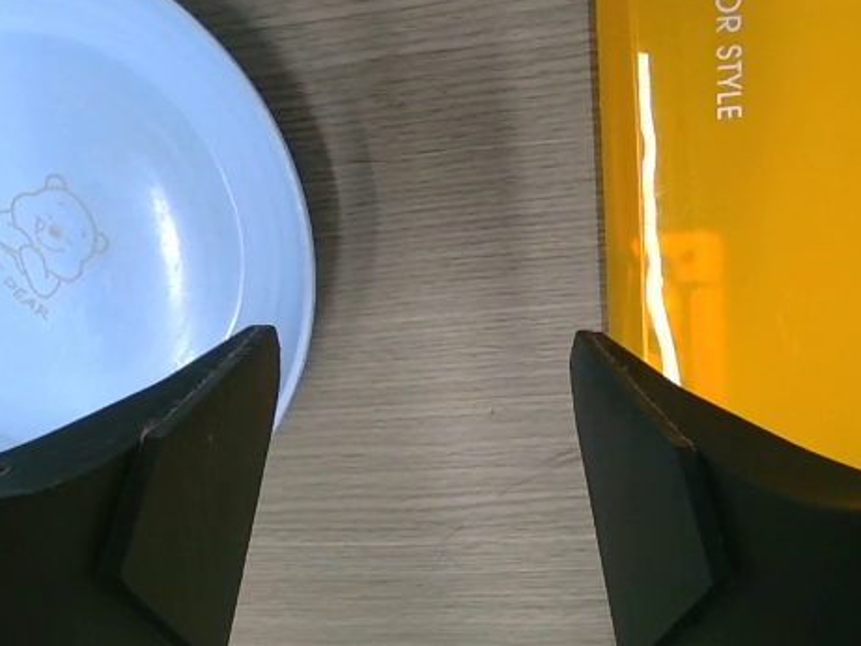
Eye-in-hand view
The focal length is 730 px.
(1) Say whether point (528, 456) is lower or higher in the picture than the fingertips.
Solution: lower
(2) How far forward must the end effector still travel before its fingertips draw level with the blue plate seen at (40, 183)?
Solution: 3.5 in
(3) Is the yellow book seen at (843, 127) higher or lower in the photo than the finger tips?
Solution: higher
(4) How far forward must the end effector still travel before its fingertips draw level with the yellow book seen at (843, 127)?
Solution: 2.7 in
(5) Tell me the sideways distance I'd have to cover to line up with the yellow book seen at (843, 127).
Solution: right: 4.4 in
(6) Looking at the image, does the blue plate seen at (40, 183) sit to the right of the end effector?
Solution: no
